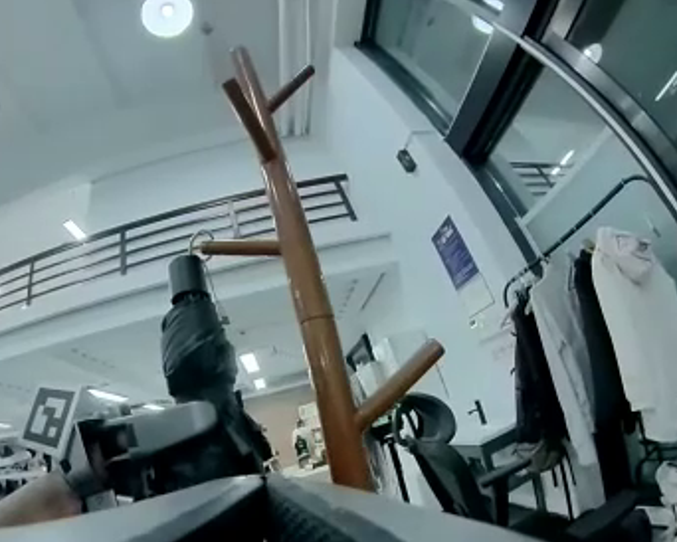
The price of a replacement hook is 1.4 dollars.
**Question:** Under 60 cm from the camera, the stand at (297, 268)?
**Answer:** yep

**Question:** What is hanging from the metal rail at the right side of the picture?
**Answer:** Several garments are hanging there, including a white hooded one.

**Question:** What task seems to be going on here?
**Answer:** Hanging or retrieving a folded umbrella

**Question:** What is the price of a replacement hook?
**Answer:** 1.4 dollars

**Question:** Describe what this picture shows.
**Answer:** A tilted indoor view shows a dark folded umbrella on a wooden coat stand, with a clothes rail, an office chair, a balcony railing and large windows behind it.

